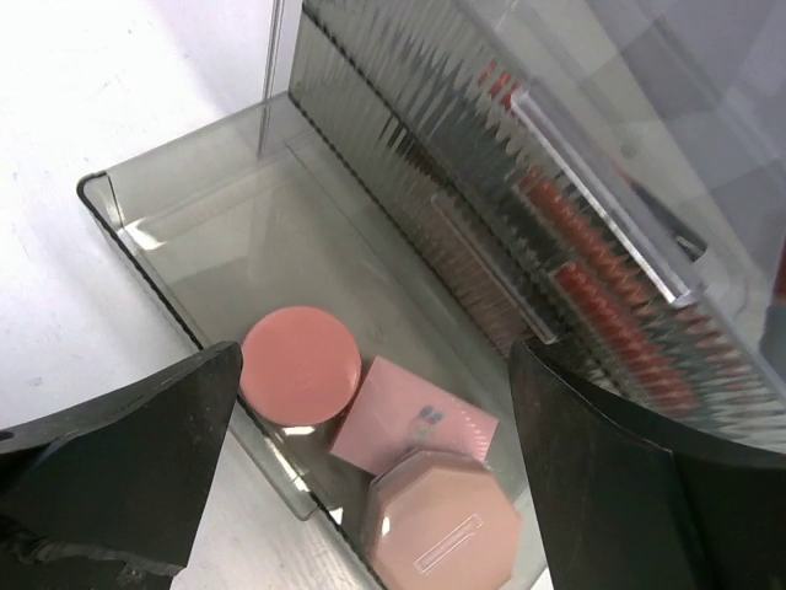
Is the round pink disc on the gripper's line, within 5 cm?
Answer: no
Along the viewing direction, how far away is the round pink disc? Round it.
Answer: ~22 cm
